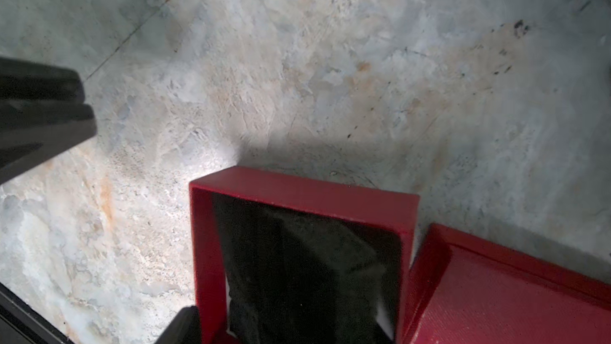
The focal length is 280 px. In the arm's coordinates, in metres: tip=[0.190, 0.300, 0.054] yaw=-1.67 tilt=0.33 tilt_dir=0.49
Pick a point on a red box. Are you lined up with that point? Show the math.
Red box: pixel (524, 339)
Going straight down, the gripper lands at: (285, 252)
Error right in the image ≈ 0.094 m
Error up in the image ≈ -0.014 m
Image right, in the arm's axes = (cos(yaw), sin(yaw)) = (cos(-1.67), sin(-1.67)) = (-0.099, -0.995)
Image up, in the arm's axes = (-sin(yaw), cos(yaw)) = (0.995, -0.099)
Move = error right × image right + error up × image up = 0.094 × (-0.099, -0.995) + (-0.014) × (0.995, -0.099) = (-0.023, -0.092) m
Target = tip + move = (0.190, 0.300) + (-0.023, -0.092) = (0.167, 0.208) m
Length of the move = √((-0.023)² + (-0.092)²) = 0.095 m
Lined up (within 0.02 m)? 0.095 ≥ 0.02, so no
